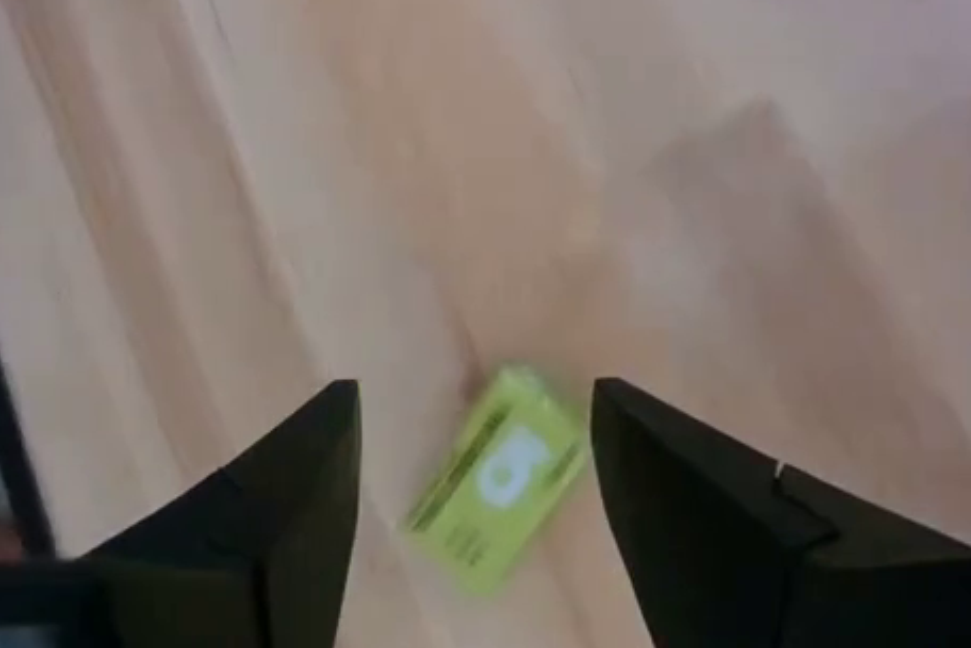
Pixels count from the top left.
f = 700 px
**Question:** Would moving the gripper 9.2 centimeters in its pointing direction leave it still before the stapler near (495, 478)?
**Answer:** No

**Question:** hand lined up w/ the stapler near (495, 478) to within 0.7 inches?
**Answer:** No

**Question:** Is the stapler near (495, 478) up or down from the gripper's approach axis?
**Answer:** Down

